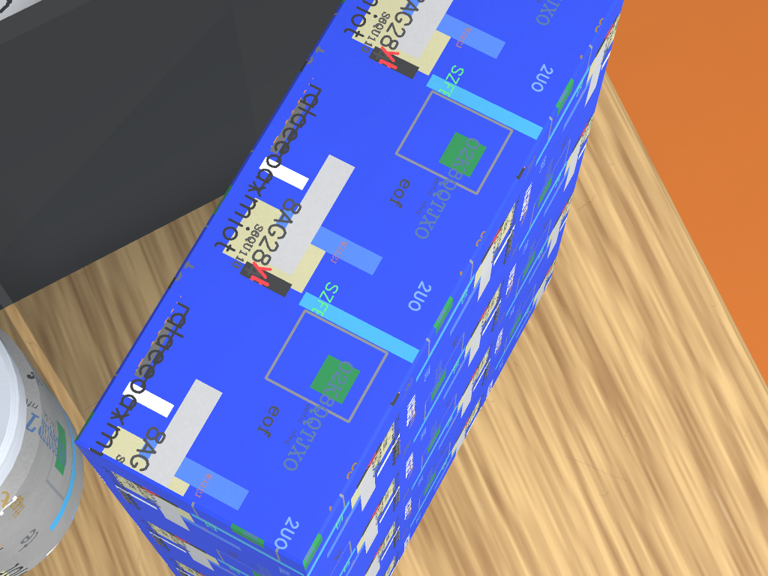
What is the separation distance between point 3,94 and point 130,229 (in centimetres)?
13.4

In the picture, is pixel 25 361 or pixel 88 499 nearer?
pixel 25 361

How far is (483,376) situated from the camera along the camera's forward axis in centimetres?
55.3

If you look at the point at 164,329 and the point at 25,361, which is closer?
the point at 164,329

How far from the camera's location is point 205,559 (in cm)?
46.0

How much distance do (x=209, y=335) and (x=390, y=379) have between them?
4.1cm

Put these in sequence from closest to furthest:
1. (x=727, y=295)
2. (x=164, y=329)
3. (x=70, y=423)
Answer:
(x=164, y=329)
(x=70, y=423)
(x=727, y=295)

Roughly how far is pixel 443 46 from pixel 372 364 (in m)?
0.078

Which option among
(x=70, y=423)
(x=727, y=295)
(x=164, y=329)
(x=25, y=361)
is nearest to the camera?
(x=164, y=329)

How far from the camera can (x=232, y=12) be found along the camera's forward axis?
51.4 cm

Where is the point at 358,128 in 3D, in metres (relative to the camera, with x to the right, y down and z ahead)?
(-0.006, -0.036, 0.400)

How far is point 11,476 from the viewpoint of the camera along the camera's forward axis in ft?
1.690

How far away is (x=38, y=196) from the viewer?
0.555 metres

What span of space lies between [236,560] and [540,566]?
18.9cm

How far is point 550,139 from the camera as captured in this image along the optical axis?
0.416 meters

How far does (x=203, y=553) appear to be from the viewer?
1.471 feet

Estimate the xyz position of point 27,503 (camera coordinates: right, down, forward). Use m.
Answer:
(-0.108, 0.065, 0.532)

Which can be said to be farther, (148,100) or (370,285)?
(148,100)

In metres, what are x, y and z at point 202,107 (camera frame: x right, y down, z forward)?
(-0.058, -0.057, 0.560)

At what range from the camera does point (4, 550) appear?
0.547 meters

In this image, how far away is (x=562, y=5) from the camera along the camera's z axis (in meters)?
0.410

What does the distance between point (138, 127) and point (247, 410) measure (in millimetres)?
191

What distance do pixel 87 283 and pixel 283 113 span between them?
23.8 centimetres
